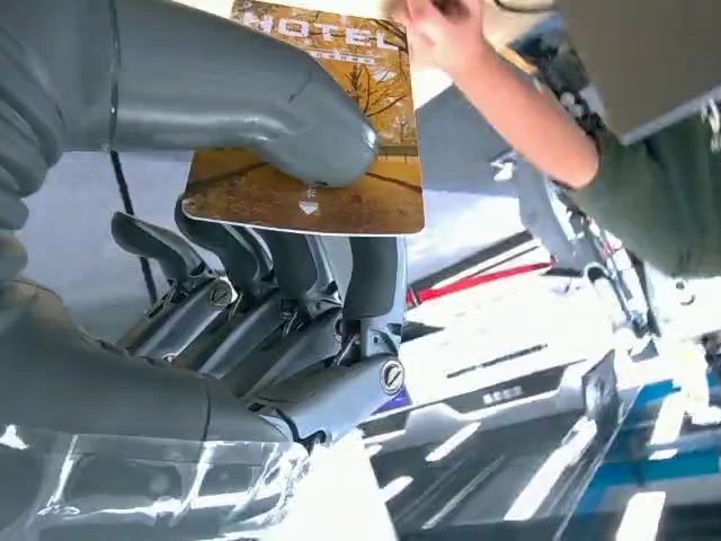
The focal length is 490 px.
- In this image, is point 549,268 over 2 m away from the camera? Write 1 for yes and 0 for no.
- 1
- What depth does the camera see point 87,303 at, in meters?
- 2.98 m
- Would you say point 335,515 is behind point 683,299, depth-wise, from the camera's view? Write 1 for yes and 0 for no.
- 1
- Which object, point 623,310 or point 717,312, has more distance to the camera?
- Point 623,310
- In three-dimensional space, how far apart are point 87,303 and point 683,299, in meters?
- 3.11 m
- Please report the distance between the lens and point 347,508. Answer in meters.
- 3.48 m
- Q: distance between point 623,310 and point 549,268, in meters?
- 1.39 m
